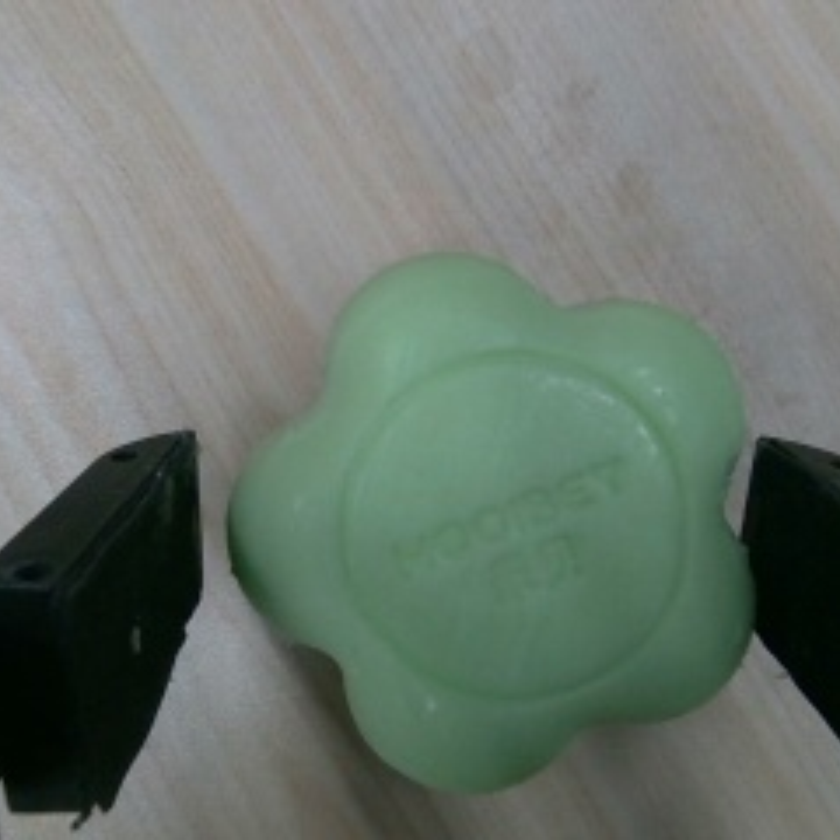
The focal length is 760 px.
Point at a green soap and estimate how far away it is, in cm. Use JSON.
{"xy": [484, 544], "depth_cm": 8.5}
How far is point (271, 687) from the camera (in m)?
0.12
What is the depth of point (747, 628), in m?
0.09
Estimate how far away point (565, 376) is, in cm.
8.5
